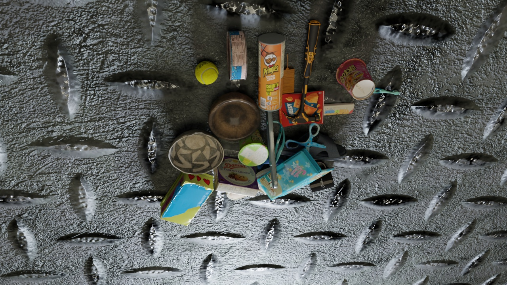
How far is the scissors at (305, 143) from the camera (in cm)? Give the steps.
Edge pixels: (286, 146), (325, 146)
True size parallel to the image plane: about 13.0 cm
Size in pixels = 325 - 286 = 39 px
Focal length: about 360 px
Depth = focal length * true size / size in pixels = 360 * 13.0 / 39 = 120.0 cm
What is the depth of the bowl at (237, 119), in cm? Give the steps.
Edge pixels: (208, 116), (260, 116)
True size parallel to the image plane: about 16.2 cm
Size in pixels = 260 - 208 = 52 px
Depth = focal length * true size / size in pixels = 360 * 16.2 / 52 = 112.2 cm
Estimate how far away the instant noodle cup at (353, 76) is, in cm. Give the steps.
Edge pixels: (341, 63), (371, 95)
True size parallel to the image plane: about 13.1 cm
Size in pixels = sqrt((371 - 341)^2 + (95 - 63)^2) = 44 px
Depth = focal length * true size / size in pixels = 360 * 13.1 / 44 = 107.2 cm
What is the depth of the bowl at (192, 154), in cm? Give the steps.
Edge pixels: (168, 152), (224, 152)
True size parallel to the image plane: about 18.3 cm
Size in pixels = 224 - 168 = 56 px
Depth = focal length * true size / size in pixels = 360 * 18.3 / 56 = 117.6 cm
